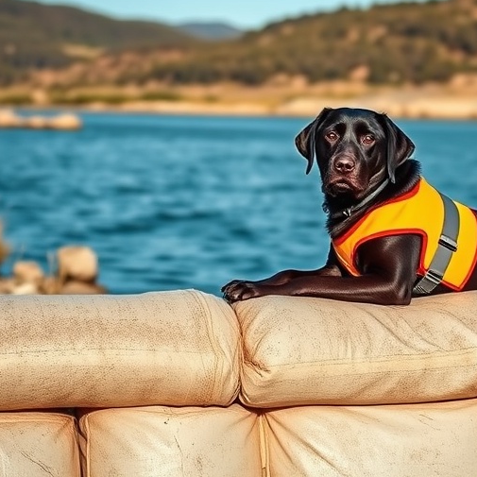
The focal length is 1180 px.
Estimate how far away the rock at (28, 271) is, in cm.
1280.1
